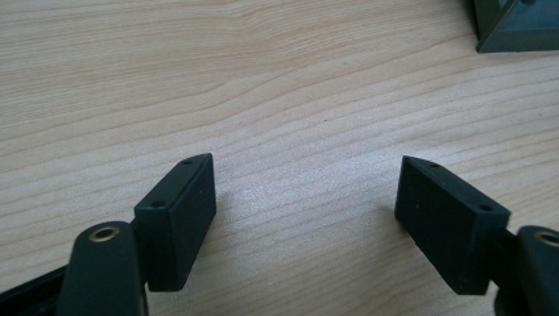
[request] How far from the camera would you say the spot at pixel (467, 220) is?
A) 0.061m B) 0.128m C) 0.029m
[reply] A
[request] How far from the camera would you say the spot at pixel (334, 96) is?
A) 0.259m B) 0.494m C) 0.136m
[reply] C
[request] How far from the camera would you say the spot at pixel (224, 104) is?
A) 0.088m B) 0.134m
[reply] B
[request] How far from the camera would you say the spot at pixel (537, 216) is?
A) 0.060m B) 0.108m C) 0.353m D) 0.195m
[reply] B
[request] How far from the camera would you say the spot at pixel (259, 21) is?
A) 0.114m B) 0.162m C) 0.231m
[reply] B
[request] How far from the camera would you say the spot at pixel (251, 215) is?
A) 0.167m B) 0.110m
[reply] B
